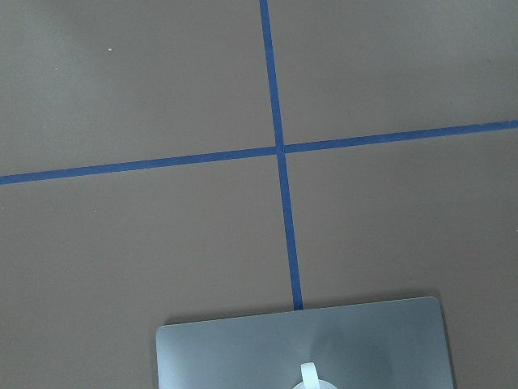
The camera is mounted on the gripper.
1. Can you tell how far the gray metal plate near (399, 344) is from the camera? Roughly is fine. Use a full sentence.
In camera coordinates, the gray metal plate near (399, 344) has a depth of 39 centimetres.
